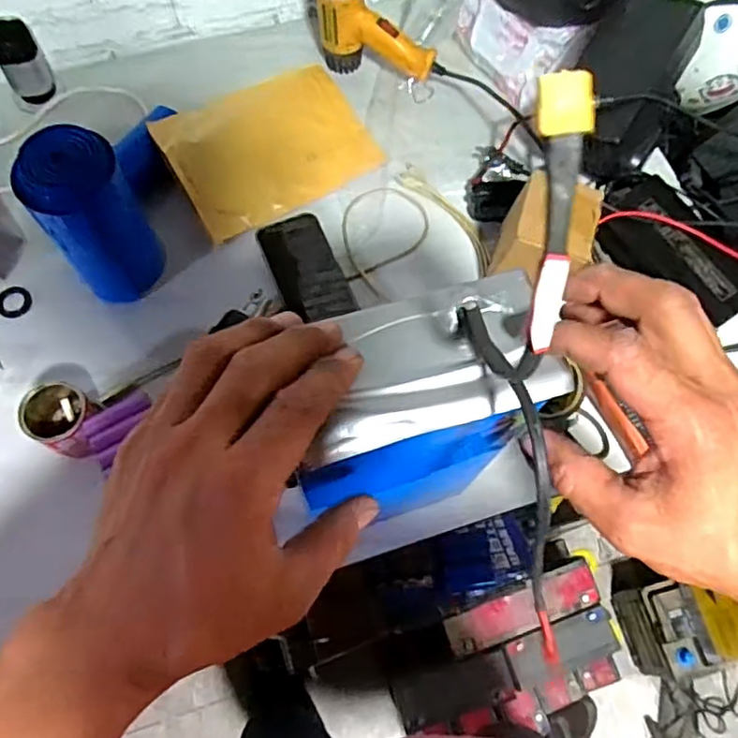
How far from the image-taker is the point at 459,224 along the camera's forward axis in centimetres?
78.0

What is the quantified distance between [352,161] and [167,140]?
9.29 inches

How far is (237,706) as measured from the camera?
1.24 m

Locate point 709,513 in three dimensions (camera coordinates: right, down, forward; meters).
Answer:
(0.150, 0.064, 0.275)

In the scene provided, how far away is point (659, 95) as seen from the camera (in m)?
0.74

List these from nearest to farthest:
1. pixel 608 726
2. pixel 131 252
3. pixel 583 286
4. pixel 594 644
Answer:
pixel 583 286
pixel 131 252
pixel 594 644
pixel 608 726

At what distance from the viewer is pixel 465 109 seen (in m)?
0.84

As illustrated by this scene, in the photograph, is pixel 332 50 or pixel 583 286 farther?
pixel 332 50

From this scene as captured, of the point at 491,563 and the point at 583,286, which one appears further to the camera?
the point at 491,563

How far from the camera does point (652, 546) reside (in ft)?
0.94

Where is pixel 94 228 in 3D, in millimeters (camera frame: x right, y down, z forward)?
(-262, -134, 593)

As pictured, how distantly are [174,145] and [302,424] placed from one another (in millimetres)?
601

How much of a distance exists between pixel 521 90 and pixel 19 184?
1.995 feet

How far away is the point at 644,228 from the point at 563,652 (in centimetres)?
77.2

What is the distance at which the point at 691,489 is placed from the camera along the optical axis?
0.898ft

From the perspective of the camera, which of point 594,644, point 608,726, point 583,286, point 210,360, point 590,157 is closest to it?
point 210,360

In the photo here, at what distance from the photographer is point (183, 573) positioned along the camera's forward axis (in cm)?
24.2

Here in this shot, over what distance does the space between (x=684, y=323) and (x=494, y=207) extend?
52.5 cm

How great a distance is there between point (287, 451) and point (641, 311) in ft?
0.58

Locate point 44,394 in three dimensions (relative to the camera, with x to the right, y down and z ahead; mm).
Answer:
(-337, 27, 647)

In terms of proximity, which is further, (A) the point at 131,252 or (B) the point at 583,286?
(A) the point at 131,252

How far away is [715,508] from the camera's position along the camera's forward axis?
0.27 metres

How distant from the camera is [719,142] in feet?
2.79
